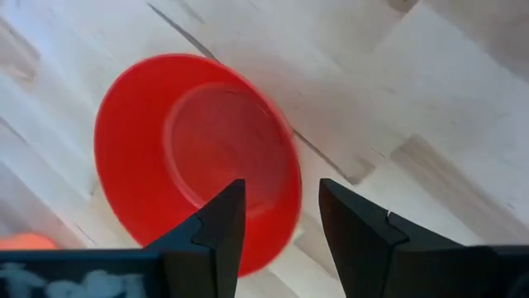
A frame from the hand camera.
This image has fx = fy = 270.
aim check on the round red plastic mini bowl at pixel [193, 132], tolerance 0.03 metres No
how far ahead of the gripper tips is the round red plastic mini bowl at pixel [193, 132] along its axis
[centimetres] ~7.2 centimetres
